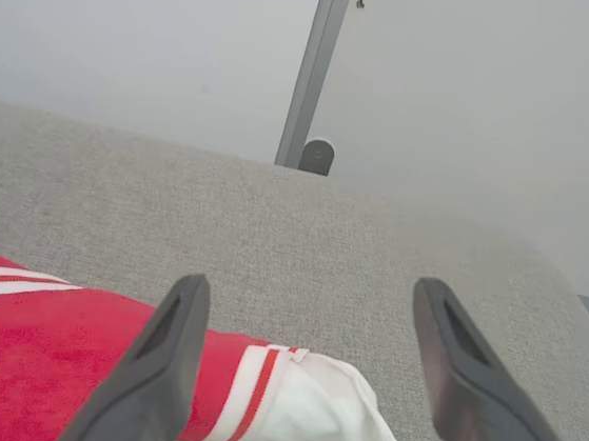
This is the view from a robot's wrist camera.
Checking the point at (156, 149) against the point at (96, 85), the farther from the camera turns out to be the point at (96, 85).
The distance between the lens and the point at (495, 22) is 567mm.
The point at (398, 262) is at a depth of 354mm.
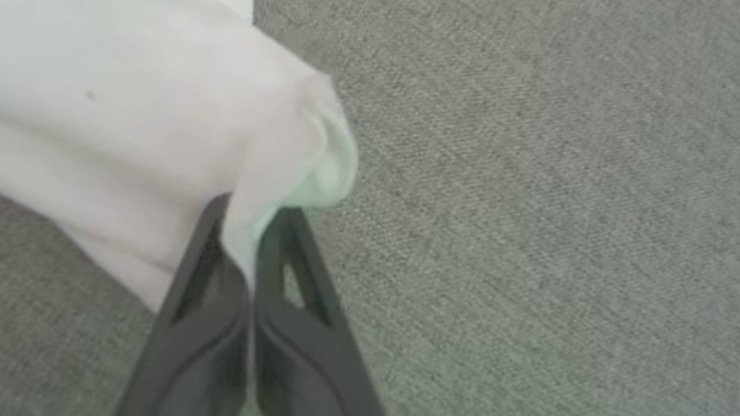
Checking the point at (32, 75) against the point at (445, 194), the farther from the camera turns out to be the point at (445, 194).
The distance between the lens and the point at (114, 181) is 98mm.
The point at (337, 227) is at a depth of 134mm.
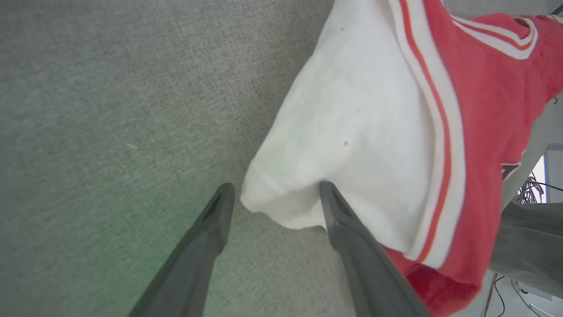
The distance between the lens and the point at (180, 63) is 106mm.
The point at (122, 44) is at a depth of 97mm.
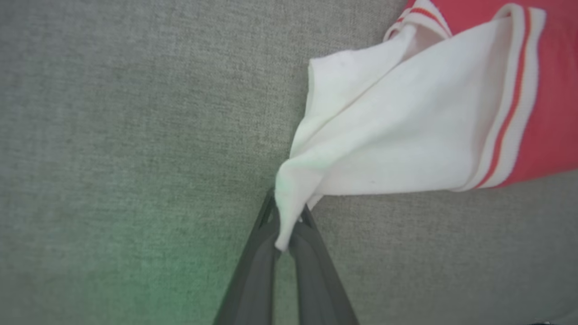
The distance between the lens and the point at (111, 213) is 84mm.
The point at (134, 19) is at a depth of 89mm.
